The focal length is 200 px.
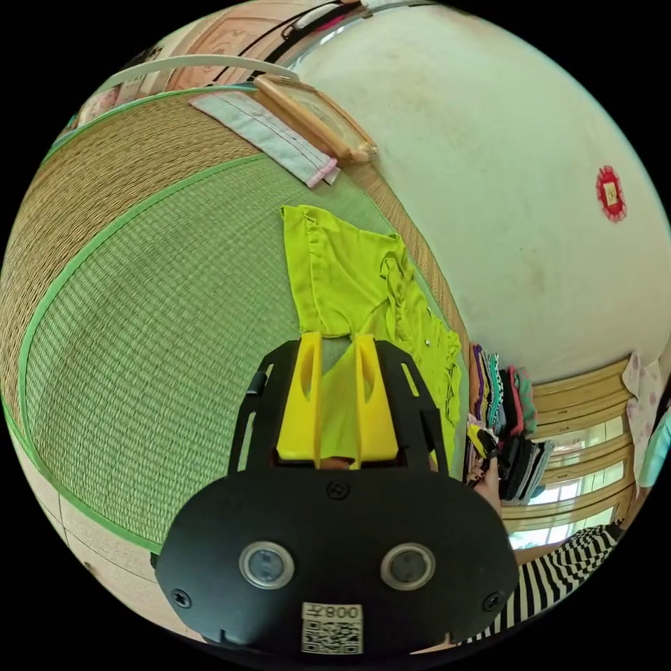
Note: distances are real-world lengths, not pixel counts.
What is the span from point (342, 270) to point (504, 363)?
1.539m

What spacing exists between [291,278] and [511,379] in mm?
1543

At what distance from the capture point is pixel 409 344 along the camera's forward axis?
41.1cm

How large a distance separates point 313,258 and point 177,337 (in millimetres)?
191

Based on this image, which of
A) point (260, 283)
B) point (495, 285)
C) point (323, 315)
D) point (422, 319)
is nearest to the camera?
point (260, 283)

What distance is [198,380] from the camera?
13.9 centimetres

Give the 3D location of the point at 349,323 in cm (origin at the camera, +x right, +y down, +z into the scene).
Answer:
(1.3, -2.6, 27.7)

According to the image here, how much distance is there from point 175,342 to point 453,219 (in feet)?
3.084

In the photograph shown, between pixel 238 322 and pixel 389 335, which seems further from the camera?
pixel 389 335

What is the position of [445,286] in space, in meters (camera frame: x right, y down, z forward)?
(0.508, -0.266, 0.839)

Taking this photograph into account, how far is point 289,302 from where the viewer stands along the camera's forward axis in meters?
0.225

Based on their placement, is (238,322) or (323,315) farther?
(323,315)

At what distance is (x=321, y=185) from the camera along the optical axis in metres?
0.317

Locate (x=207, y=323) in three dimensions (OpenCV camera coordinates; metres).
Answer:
(-0.120, -0.017, 0.153)

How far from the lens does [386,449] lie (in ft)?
0.205

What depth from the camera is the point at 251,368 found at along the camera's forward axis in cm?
17.7

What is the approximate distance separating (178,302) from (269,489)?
0.168 m

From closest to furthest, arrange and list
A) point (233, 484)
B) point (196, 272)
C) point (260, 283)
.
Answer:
point (233, 484) < point (196, 272) < point (260, 283)

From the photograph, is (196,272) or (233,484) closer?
(233,484)

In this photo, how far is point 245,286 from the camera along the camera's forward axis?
0.613 ft

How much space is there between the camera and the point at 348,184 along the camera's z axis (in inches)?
15.47

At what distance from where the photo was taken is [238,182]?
0.620 ft

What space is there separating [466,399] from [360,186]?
3.183 feet
